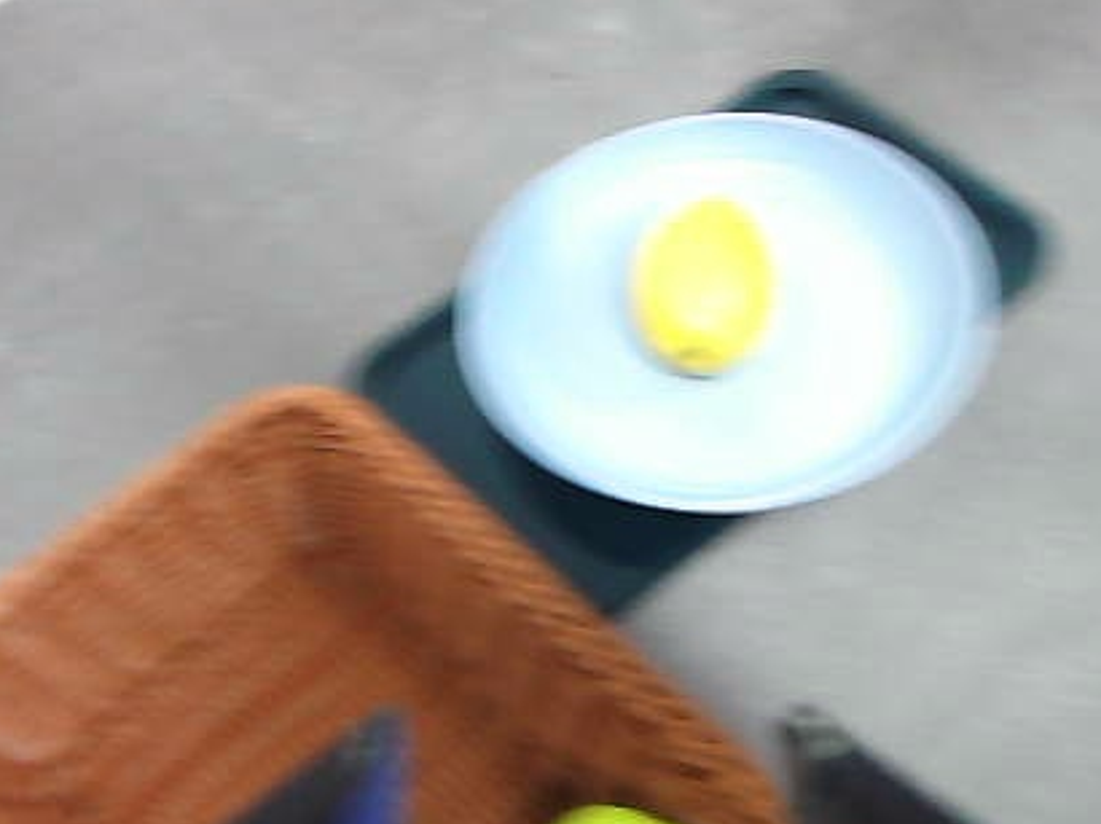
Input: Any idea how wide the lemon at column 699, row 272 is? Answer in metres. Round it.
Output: roughly 0.06 m
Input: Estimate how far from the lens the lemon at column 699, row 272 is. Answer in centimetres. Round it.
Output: Roughly 46 cm.
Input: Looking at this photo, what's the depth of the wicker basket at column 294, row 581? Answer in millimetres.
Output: It's 467 mm away.
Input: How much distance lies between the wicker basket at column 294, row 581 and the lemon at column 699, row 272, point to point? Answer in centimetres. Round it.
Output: The distance is about 19 cm.
